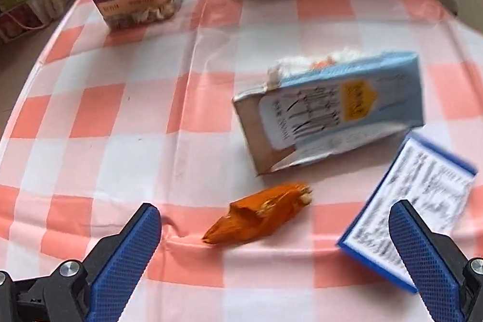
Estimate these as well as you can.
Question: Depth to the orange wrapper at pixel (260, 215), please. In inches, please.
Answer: 6.6 inches

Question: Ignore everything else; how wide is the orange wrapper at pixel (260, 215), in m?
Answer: 0.028 meters

